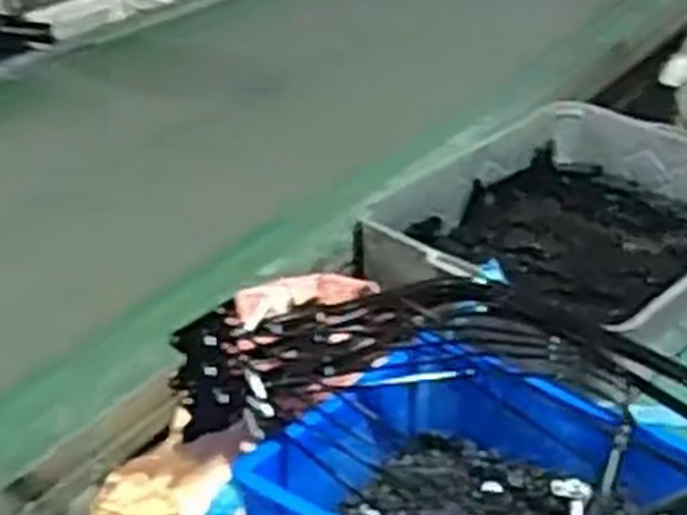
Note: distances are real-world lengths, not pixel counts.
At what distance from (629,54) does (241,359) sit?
154.4 cm

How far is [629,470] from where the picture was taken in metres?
1.02

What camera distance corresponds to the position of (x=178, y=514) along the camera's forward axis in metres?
1.10

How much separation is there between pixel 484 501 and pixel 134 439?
0.36 m

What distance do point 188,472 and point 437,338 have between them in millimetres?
296

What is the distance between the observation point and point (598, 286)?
62.56 inches

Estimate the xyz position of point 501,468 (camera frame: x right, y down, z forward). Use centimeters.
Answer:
(16.5, 22.0, 116.8)

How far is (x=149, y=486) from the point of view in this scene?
1090 mm

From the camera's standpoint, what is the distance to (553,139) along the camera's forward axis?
6.016 ft

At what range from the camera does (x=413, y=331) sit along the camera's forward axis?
3.961 ft

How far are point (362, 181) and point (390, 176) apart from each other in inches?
1.78

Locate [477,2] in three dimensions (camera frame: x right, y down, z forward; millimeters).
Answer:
(332, -632, 2750)

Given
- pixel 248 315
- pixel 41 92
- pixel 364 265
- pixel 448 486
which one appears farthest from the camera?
pixel 41 92

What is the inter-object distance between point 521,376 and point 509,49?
1551mm

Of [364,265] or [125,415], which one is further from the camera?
[364,265]

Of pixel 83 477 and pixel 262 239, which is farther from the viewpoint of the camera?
pixel 262 239

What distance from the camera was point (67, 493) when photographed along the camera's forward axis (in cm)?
112.6

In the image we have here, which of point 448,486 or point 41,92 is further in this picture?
point 41,92

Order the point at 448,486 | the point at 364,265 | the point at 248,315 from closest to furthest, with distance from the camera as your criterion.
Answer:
1. the point at 248,315
2. the point at 448,486
3. the point at 364,265

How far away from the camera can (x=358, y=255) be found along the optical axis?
58.94 inches

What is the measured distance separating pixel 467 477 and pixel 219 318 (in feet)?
1.06

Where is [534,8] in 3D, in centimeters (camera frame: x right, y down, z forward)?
(48.6, -63.4, 282.9)

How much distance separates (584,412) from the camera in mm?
1075
